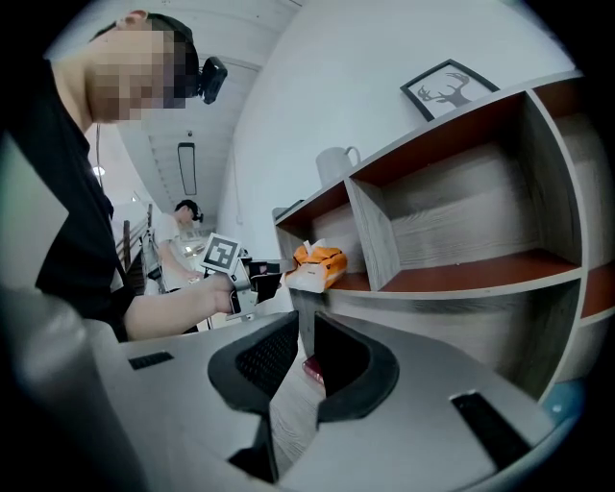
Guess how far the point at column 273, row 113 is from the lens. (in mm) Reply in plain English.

The estimated depth of the point at column 273, row 113 from the camera is 671 millimetres.

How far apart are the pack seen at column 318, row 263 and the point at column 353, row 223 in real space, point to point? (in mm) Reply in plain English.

Straight-line distance, the pack seen at column 318, row 263 to the point at column 353, row 223: 183 millimetres.

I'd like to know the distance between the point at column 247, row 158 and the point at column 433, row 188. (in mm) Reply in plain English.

The distance separating the point at column 247, row 158 and the point at column 433, row 188 is roughly 1305 millimetres.

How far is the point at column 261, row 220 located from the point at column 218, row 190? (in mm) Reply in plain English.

The distance separating the point at column 261, row 220 and the point at column 218, row 190 is roughly 2632 millimetres.

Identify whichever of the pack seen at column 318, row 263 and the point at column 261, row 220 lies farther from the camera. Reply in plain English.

Between the point at column 261, row 220 and the pack seen at column 318, row 263, the one that lies farther from the camera is the point at column 261, row 220.

